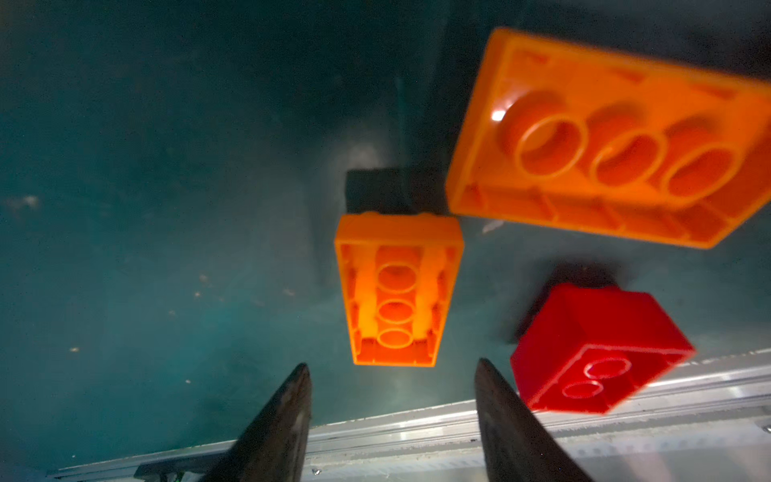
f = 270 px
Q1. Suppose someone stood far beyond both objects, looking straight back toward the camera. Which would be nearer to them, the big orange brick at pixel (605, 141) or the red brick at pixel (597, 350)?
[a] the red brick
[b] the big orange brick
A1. [a]

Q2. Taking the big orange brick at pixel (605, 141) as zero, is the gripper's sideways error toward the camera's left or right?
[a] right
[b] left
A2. [b]

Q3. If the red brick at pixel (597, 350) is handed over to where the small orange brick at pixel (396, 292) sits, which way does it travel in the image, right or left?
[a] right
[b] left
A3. [b]

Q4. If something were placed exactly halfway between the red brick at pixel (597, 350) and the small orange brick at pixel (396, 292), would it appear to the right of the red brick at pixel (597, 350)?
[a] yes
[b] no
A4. [b]

